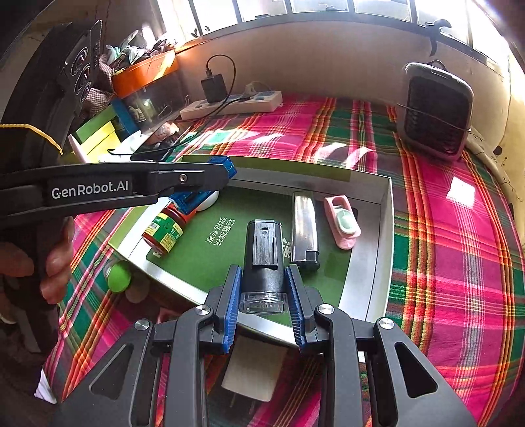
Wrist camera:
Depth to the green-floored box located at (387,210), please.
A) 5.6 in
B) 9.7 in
A)
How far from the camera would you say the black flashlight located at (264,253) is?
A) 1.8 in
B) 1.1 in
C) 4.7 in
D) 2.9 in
C)
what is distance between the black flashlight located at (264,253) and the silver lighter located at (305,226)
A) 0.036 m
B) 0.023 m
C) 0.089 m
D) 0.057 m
D)
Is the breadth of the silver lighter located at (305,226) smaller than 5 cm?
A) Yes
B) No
A)
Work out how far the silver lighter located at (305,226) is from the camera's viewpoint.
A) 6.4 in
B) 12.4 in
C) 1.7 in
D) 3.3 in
A)
